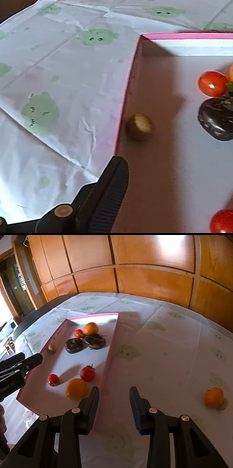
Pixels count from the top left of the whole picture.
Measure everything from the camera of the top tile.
Which is the more distant of the spot at (52, 108) and the small brown fruit located at (139, 126)?
A: the small brown fruit located at (139, 126)
B: the spot at (52, 108)

B

How far off is the tomato located at (213, 83) from whoever took this picture?
A: 82.3 cm
B: 22.9 cm
C: 43.5 cm
D: 12.1 cm

B

Give me the depth of the spot at (121, 38).
A: 50.8 cm
B: 35.0 cm

B

Roughly how far is the small brown fruit located at (139, 126) from the tomato located at (213, 83) in the actual scene?
A: 5.4 cm
B: 8.6 cm

B

Depth to the spot at (124, 35), please.
A: 35.4 cm
B: 18.4 cm

A

Tell me: the spot at (223, 64) or the spot at (222, 216), which is nearer the camera?
A: the spot at (223, 64)
B: the spot at (222, 216)

B

